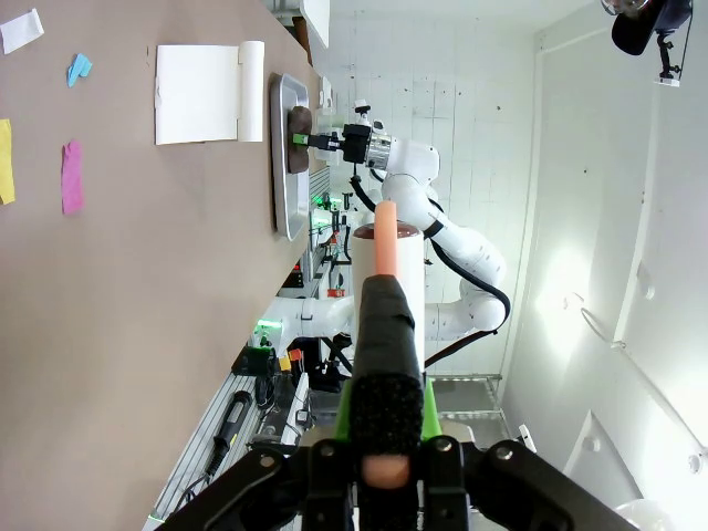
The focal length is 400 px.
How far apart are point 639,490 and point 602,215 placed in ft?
6.133

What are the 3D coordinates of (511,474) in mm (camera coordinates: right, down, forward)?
(37, 48, 81)

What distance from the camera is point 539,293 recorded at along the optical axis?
11.963 ft

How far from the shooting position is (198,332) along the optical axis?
468mm

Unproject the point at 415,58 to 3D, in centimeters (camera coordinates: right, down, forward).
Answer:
(58.6, -204.4, 344.1)

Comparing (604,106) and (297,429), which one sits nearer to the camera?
(297,429)

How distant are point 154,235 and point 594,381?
117.68 inches

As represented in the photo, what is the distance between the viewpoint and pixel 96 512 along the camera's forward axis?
0.770 feet

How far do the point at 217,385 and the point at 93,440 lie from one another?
275mm

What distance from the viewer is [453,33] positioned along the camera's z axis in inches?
129.91

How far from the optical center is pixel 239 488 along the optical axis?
0.082 m

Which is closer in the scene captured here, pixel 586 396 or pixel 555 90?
pixel 586 396

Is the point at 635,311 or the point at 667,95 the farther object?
the point at 635,311

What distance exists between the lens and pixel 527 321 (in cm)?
392.7

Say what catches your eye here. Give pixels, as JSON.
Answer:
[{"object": "lint roller", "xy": [387, 270]}]

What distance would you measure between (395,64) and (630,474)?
12.717 ft

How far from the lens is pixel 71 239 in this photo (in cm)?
23.8

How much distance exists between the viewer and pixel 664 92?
159.2 cm
